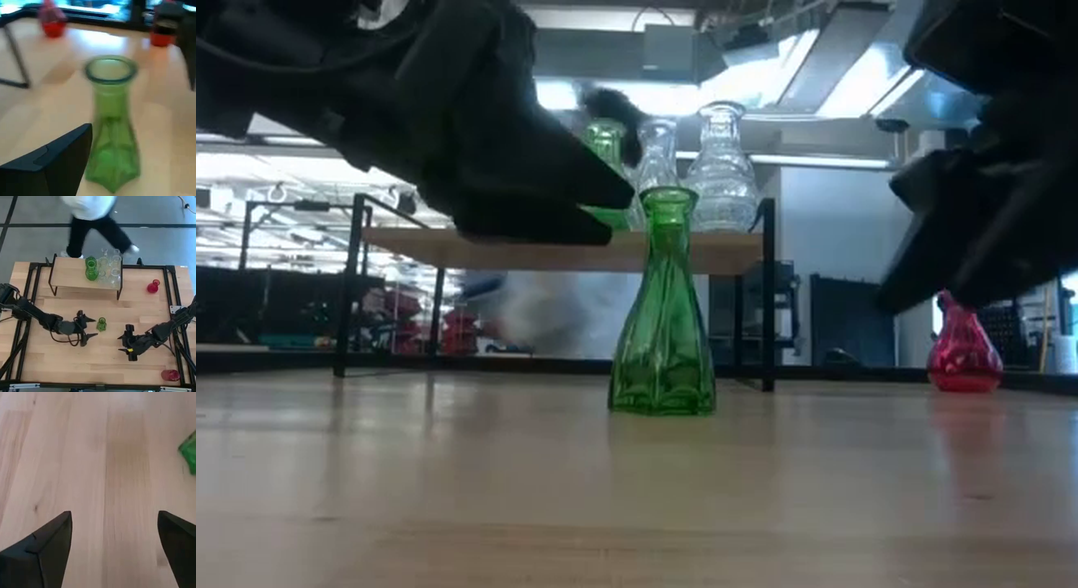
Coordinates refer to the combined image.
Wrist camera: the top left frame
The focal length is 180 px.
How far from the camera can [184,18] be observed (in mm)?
188

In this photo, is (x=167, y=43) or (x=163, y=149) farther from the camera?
(x=167, y=43)

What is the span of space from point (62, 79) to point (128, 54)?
0.160 meters

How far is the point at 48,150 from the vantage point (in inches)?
2.90

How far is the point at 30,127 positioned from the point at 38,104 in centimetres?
4.3

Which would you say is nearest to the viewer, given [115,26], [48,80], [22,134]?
[22,134]

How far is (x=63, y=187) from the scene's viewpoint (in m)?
0.075

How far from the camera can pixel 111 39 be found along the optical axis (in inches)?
18.07

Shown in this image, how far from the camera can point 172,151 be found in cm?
20.3

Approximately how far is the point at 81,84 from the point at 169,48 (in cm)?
24.5

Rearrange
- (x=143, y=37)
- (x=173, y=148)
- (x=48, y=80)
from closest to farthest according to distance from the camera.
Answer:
(x=173, y=148) < (x=48, y=80) < (x=143, y=37)

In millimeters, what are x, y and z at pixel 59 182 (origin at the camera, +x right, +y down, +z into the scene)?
(-15, 33, 72)

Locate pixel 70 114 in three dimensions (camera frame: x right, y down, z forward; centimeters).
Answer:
(-3.8, 2.3, 26.5)

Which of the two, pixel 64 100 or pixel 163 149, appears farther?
pixel 64 100

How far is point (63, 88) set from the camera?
311mm

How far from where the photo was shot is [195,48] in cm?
19.8

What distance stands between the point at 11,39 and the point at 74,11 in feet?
1.268

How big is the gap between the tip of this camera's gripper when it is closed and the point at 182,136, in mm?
142

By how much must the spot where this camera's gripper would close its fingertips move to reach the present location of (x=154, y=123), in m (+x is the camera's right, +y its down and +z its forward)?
(0.049, 0.016, 0.132)

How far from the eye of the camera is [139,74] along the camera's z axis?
0.332m

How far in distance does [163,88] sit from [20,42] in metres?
0.359

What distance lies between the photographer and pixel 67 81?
1.079 ft

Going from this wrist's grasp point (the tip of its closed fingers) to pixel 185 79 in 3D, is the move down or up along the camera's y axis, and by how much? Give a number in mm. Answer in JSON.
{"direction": "up", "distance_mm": 55}

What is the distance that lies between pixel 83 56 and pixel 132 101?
177 mm

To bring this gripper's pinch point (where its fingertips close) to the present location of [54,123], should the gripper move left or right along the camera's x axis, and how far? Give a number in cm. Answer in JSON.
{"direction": "left", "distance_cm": 8.7}

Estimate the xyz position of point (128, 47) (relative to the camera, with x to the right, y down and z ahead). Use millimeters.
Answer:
(74, -124, 426)

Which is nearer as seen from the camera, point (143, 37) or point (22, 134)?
point (22, 134)
